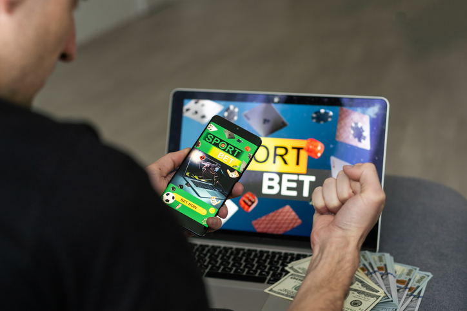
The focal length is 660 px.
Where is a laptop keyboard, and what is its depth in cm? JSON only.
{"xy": [243, 263], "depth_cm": 101.7}
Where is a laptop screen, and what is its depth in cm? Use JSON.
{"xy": [286, 151], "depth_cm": 108.4}
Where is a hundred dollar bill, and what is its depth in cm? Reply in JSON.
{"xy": [393, 279], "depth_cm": 93.0}
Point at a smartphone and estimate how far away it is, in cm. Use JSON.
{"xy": [210, 173], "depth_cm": 96.2}
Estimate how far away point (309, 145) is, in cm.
107.5
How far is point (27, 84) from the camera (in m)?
0.640
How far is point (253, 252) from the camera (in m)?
1.048
